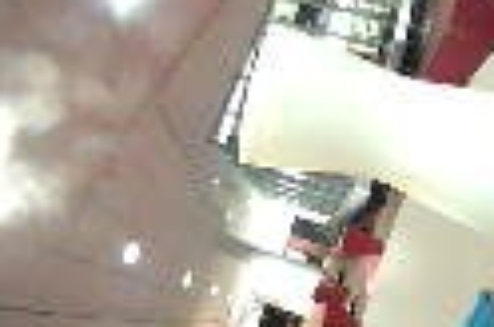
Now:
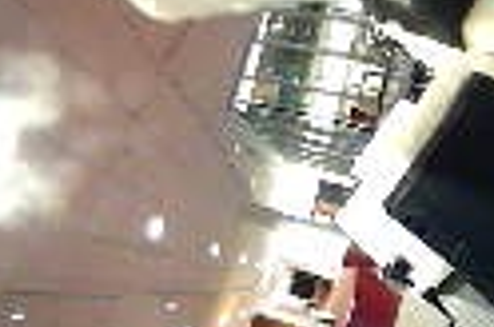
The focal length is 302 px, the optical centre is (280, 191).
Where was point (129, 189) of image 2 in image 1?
[108, 211]
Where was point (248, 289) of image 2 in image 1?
[218, 321]
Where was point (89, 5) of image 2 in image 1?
[89, 32]
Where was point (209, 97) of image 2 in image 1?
[192, 128]
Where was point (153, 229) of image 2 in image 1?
[128, 254]
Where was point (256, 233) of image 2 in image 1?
[229, 265]
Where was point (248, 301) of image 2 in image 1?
out of view
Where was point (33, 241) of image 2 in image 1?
[12, 255]
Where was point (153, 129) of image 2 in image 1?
[137, 156]
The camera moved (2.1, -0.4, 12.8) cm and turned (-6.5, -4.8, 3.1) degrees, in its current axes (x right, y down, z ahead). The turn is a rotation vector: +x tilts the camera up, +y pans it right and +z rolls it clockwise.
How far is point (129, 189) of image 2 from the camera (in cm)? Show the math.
Same point in image 1: (108, 211)
Lens distortion: too large to triangulate
Depth by eye ~ 293.5 cm
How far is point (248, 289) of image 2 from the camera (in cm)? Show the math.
Same point in image 1: (218, 321)
Lens distortion: too large to triangulate
Depth by eye ~ 653.8 cm
